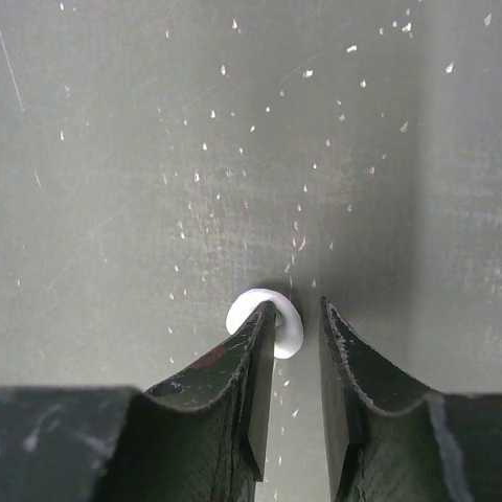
Could you work out how far sideways the hand has to go to line up with the white earbud, in mm? Return JSON. Positive means right. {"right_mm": -3}
